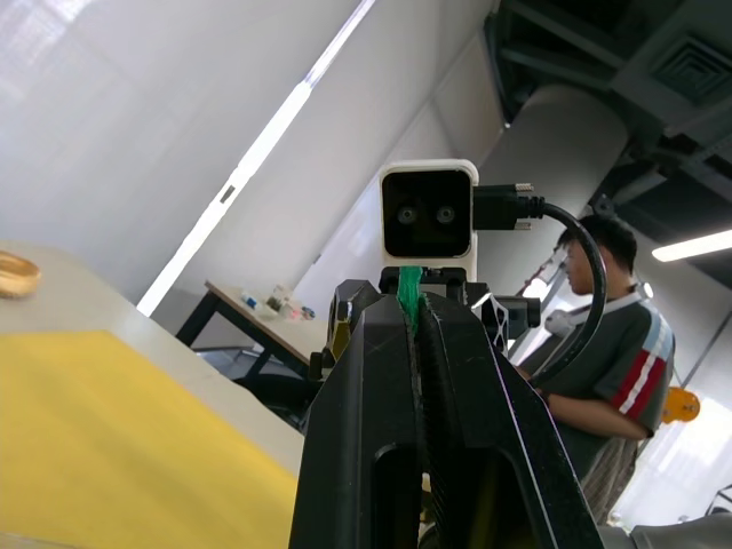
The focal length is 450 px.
Between pixel 430,227 and pixel 122,79, the lens is nearest to pixel 430,227.
From the viewpoint of this photo, pixel 53,175 is 36.7 inches away.
Pixel 435,334 is at a depth of 3.0 inches.
In camera coordinates, pixel 174,26 has a depth of 39.6 inches.
The direct distance between pixel 174,26 and pixel 122,79 works out to 6.7 inches.
The depth of pixel 469,285 is 8.1 inches.
Pixel 328,378 sits 2.8 inches from the camera.
